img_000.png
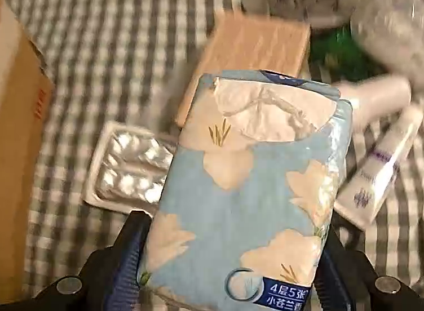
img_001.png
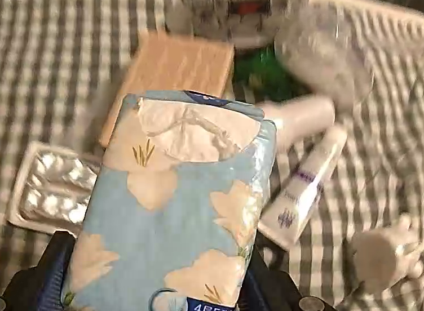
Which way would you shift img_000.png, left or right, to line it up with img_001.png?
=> Left
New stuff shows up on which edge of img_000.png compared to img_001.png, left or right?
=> Left
